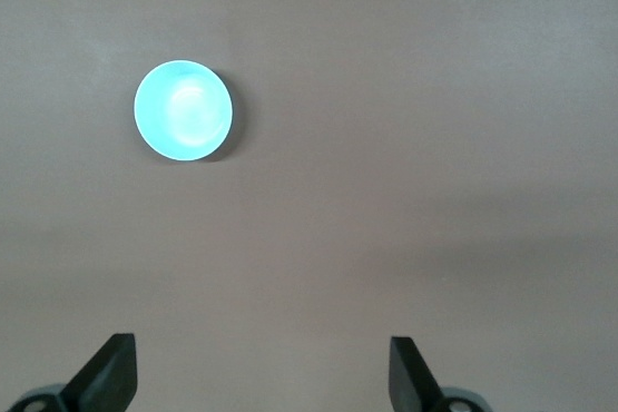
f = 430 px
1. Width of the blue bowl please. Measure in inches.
approx. 4.8 in
